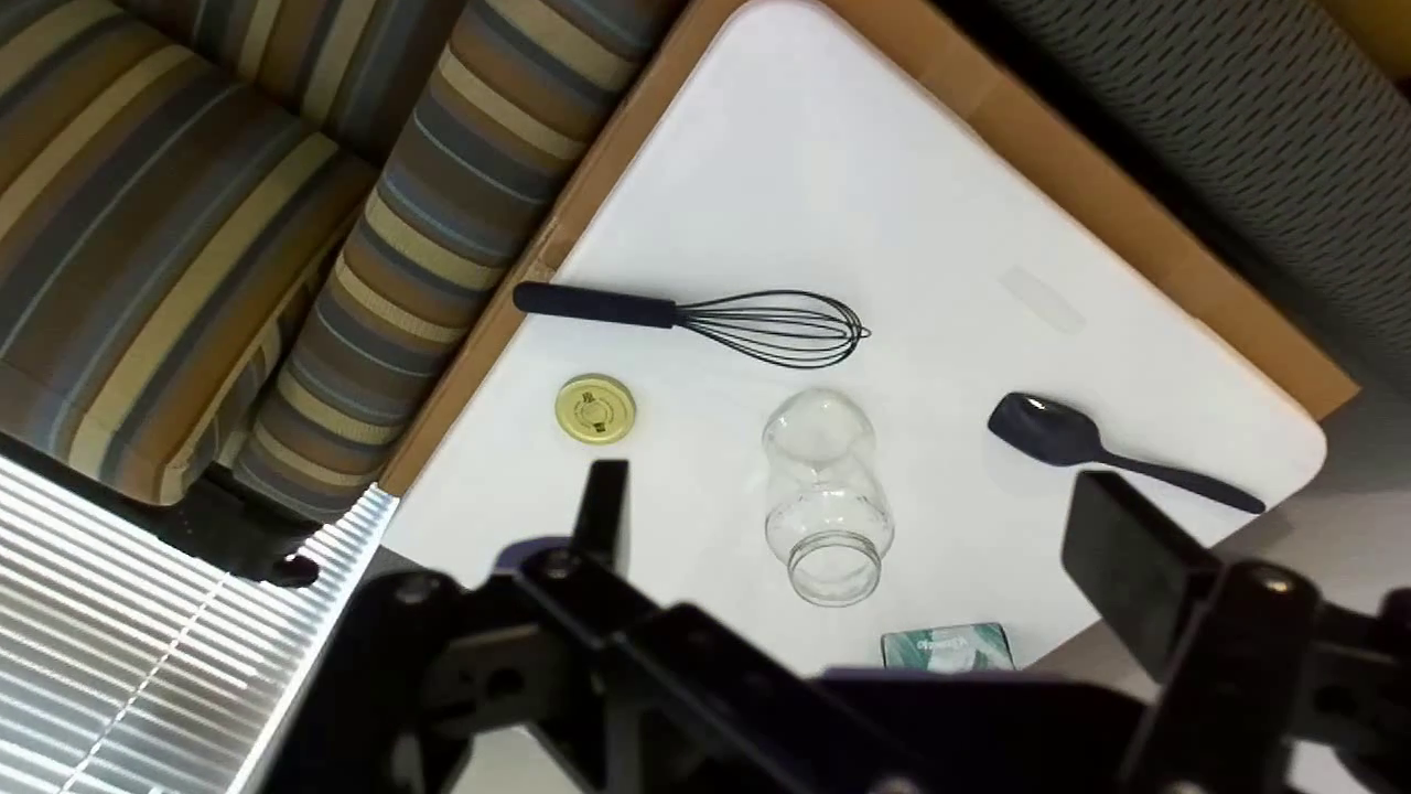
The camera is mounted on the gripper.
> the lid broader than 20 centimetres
no
